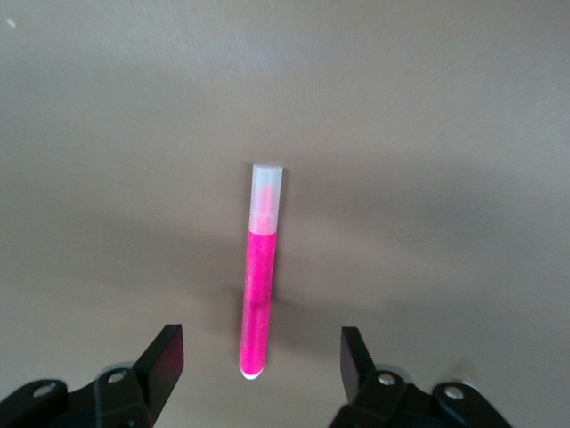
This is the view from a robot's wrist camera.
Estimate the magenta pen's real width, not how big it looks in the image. 1.6 centimeters.
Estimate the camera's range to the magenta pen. 19.5 centimeters.
